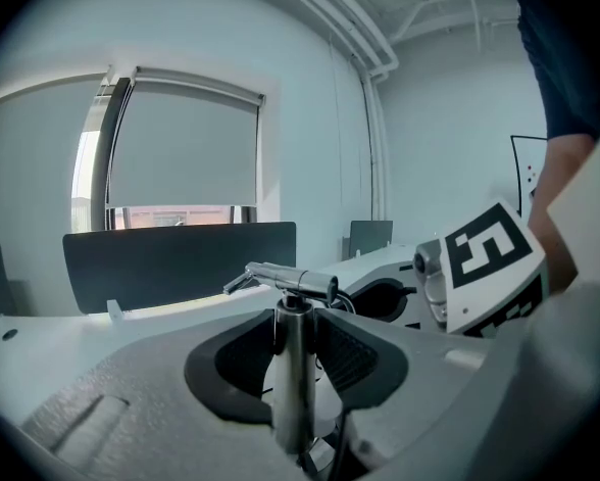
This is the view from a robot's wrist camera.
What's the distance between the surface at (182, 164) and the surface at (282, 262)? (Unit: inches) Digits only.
24.9
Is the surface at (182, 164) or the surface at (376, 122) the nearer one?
surface at (182, 164)
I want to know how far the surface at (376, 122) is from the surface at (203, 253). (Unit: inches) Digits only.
70.9
